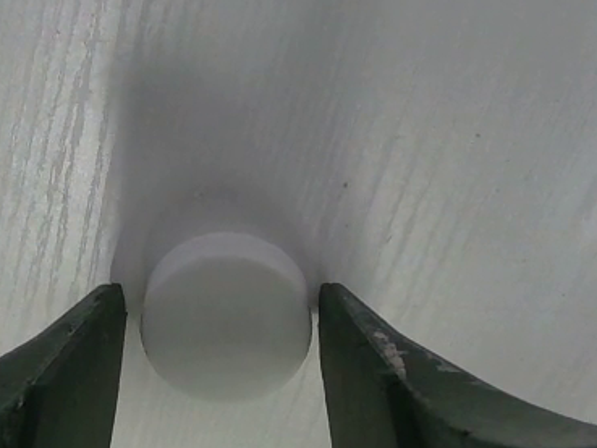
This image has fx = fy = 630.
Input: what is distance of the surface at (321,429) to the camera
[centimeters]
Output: The camera is separated from the surface at (321,429) by 16.5 centimeters.
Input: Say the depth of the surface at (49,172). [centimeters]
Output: Seen from the camera, the surface at (49,172) lies at a depth of 13.5 centimeters.
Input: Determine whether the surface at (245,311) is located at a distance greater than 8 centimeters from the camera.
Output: Yep.
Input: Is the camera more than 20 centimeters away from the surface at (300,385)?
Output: Nope.
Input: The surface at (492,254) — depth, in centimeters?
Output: In camera coordinates, the surface at (492,254) has a depth of 15.1 centimeters.
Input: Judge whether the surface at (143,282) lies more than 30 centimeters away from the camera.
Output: Nope.
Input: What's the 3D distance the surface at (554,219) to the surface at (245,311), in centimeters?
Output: The surface at (554,219) and the surface at (245,311) sit about 7.3 centimeters from each other.
